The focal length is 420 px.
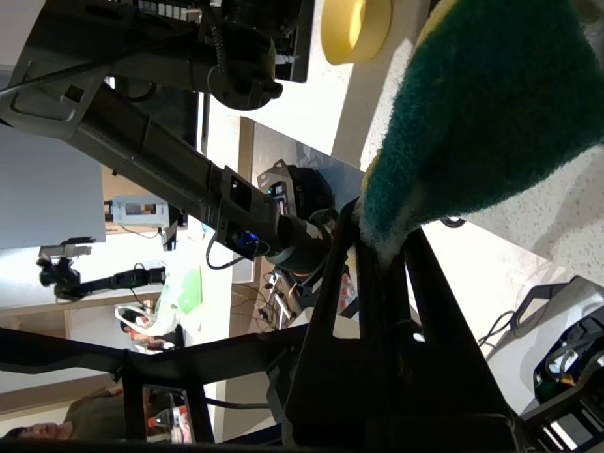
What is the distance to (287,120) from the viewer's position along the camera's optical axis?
0.827 metres

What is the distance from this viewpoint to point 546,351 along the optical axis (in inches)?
38.01

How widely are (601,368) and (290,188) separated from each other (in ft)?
4.919

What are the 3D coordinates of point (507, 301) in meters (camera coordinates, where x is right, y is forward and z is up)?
(0.599, 1.172, -0.218)

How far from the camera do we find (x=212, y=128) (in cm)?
132.7

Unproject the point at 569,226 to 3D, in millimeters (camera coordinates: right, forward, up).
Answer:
(215, 318, 0)

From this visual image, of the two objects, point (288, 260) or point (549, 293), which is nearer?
point (288, 260)

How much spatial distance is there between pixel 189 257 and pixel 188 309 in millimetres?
206

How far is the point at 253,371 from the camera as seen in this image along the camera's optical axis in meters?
0.333

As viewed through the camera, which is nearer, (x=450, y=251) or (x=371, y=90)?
(x=371, y=90)

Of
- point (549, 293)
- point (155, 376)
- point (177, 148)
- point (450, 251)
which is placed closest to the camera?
point (155, 376)

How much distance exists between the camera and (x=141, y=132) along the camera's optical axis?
45.8 cm

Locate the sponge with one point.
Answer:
(491, 105)

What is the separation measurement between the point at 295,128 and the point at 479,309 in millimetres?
848

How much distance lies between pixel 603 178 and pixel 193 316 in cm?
153.5

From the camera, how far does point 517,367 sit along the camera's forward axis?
1.039 meters

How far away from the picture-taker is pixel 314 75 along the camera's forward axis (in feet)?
2.343

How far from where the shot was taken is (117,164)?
45.8cm
